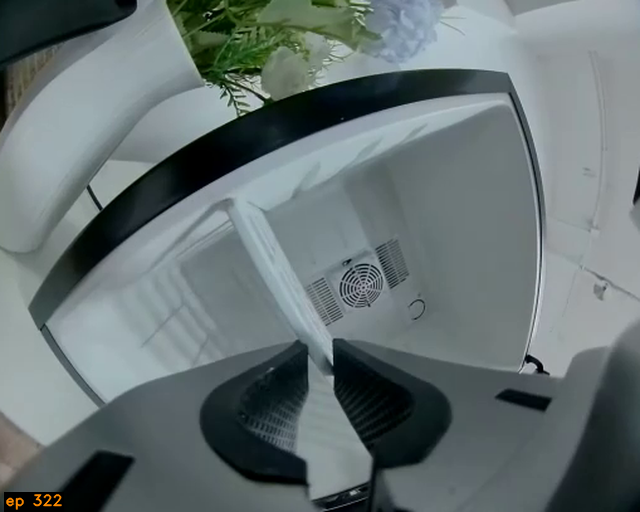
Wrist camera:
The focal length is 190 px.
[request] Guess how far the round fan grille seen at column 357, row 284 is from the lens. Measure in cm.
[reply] roughly 32.0 cm
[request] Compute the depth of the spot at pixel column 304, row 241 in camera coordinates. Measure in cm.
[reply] roughly 28.6 cm
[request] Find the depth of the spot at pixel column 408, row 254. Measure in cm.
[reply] roughly 32.7 cm
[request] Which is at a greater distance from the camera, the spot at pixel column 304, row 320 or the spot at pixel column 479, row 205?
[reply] the spot at pixel column 479, row 205
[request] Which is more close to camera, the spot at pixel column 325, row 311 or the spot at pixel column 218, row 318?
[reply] the spot at pixel column 218, row 318
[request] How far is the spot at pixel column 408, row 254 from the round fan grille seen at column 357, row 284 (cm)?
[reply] roughly 10.8 cm
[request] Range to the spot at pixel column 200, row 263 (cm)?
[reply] roughly 24.7 cm
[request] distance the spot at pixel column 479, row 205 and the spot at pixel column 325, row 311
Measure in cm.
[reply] roughly 27.0 cm
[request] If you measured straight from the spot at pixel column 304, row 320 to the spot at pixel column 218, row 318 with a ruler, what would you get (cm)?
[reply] roughly 23.2 cm
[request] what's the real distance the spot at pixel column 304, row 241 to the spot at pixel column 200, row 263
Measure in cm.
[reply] roughly 15.8 cm
